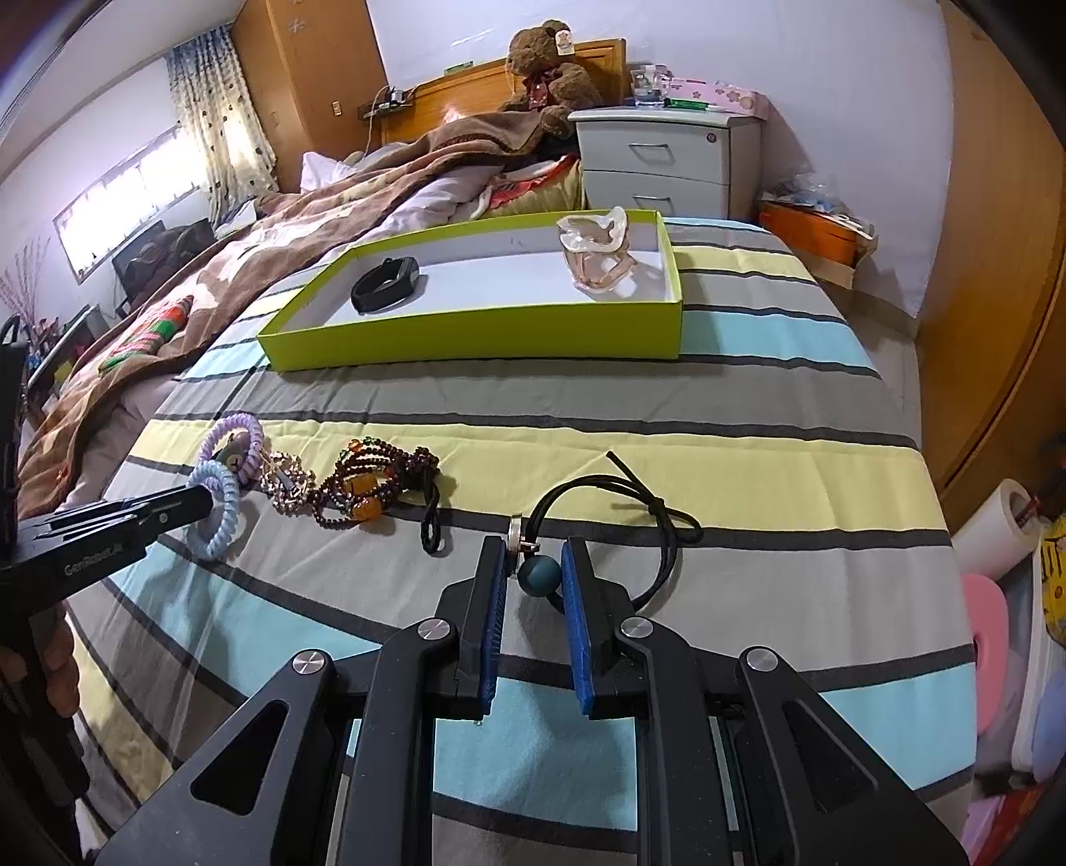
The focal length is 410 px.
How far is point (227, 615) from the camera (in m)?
0.14
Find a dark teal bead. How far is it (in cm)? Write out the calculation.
Position in the image: (538, 575)
Endpoints: (526, 594), (552, 558)
Size in the image = √((552 − 526)² + (594 − 558)²) = 44 px
Physical size ≈ 1.3 cm
Distance from the camera = focal length × physical size / size in the image = 410 × 1.3 / 44 = 12.1 cm
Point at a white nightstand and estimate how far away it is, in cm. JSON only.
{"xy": [667, 160], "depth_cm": 73.0}
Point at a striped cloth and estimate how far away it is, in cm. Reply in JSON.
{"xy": [775, 434], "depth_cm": 15.5}
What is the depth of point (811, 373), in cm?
17.4
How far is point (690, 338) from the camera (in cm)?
20.6
